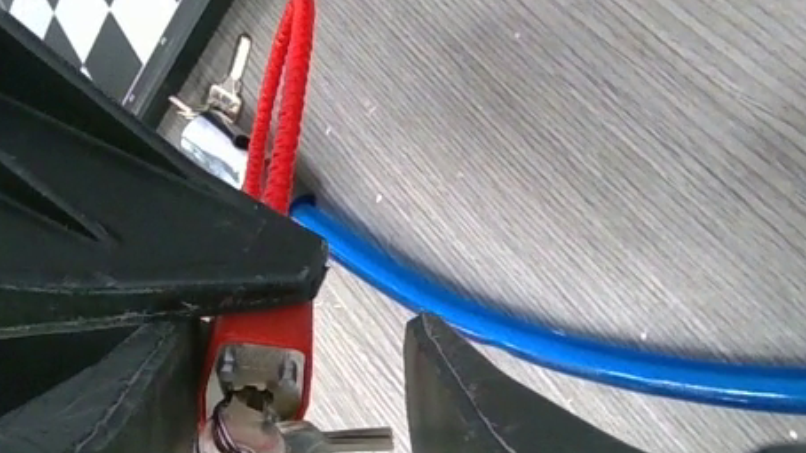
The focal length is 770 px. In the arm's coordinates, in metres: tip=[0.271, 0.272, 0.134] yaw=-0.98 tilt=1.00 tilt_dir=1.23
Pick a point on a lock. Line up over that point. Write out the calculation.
Lock: pixel (263, 334)
Going straight down, the gripper lands at: (572, 248)
Offset right in the image ≈ 0.010 m, ignoring height (the point only appears left of the landing spot because of the viewpoint)
Offset up in the image ≈ 0.003 m
Image right, in the arm's axes = (cos(yaw), sin(yaw)) = (cos(-0.98), sin(-0.98)) = (0.557, -0.830)
Image up, in the arm's axes = (-sin(yaw), cos(yaw)) = (0.830, 0.557)
Move = offset right · image right + offset up · image up = 0.010 · (0.557, -0.830) + 0.003 · (0.830, 0.557) = (0.008, -0.007) m
New position = tip + move = (0.271, 0.272) + (0.008, -0.007) = (0.279, 0.265) m
Distance to move = √(0.008² + (-0.007)²) = 0.011 m
Lined up before the move (within 0.02 m)? 0.011 < 0.02, so yes
